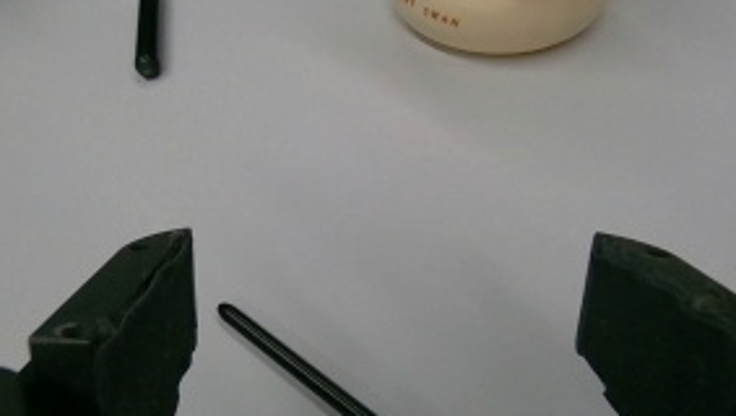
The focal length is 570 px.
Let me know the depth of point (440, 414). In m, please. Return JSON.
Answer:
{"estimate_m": 0.157}
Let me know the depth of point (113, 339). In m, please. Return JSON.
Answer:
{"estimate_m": 0.064}
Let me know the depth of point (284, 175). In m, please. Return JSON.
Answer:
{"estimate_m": 0.220}
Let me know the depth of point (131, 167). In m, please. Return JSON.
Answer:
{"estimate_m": 0.228}
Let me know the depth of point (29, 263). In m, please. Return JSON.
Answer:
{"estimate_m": 0.199}
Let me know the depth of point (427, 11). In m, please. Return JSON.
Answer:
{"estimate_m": 0.251}
